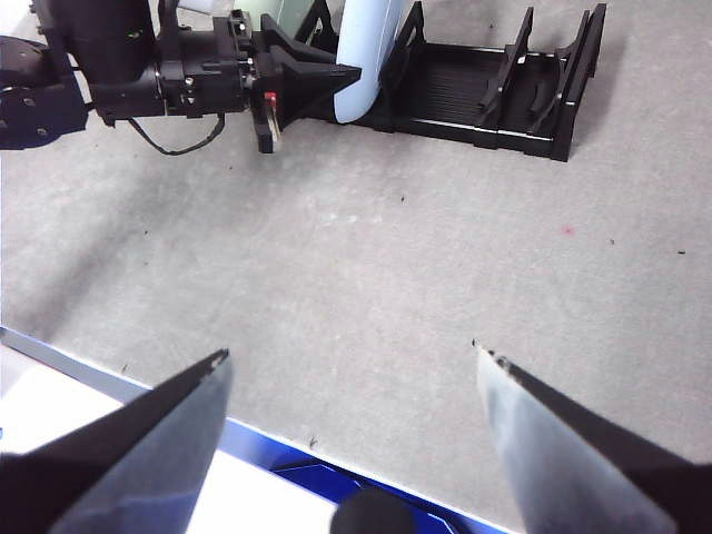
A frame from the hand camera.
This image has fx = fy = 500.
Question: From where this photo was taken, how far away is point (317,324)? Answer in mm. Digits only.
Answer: 472

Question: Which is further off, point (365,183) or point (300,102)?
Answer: point (365,183)

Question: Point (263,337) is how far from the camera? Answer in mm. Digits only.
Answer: 481

